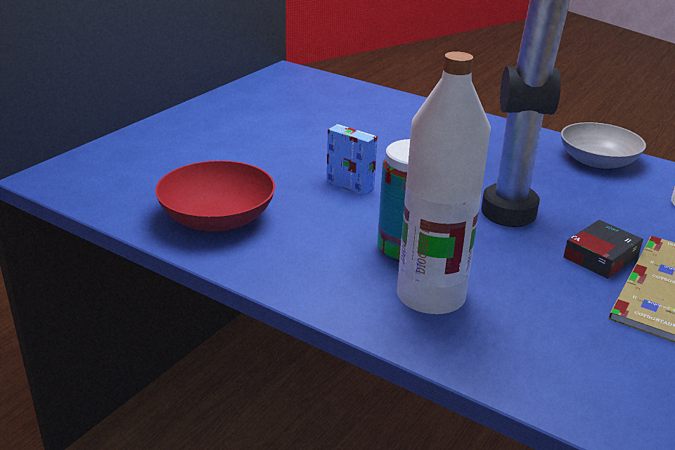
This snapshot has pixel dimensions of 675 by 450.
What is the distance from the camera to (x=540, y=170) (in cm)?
127.6

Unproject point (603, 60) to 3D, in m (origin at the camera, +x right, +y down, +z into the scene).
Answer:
(1.303, -0.807, 3.706)

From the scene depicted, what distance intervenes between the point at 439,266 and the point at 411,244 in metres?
0.04

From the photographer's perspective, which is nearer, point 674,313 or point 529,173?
point 674,313

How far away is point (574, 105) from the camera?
10.443 ft

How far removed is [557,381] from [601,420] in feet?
0.21

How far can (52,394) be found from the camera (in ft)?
4.70

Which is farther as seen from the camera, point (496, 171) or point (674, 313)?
point (496, 171)

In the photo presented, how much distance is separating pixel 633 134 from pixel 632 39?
3016 mm

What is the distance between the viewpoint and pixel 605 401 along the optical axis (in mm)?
807

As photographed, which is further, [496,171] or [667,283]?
[496,171]

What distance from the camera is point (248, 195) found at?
1.14 meters

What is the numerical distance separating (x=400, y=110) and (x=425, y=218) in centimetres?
65.8

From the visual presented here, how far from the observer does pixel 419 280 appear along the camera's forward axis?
2.987 feet

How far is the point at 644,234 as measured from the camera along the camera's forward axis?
1.11 metres

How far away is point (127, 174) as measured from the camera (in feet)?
4.00

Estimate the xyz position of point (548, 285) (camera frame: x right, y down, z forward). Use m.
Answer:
(0.276, 0.079, 0.989)
